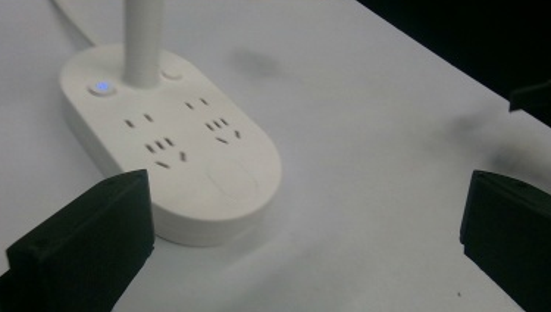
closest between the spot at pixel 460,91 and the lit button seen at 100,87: The lit button seen at 100,87.
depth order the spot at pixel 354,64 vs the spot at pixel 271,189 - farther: The spot at pixel 354,64.
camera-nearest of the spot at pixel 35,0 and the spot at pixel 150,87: The spot at pixel 150,87.
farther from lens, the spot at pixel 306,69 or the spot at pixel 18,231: The spot at pixel 306,69.
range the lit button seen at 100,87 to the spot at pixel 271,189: 13.0 cm.
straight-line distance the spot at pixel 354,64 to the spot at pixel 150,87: 29.6 cm.
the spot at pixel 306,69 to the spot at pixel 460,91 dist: 26.2 cm.
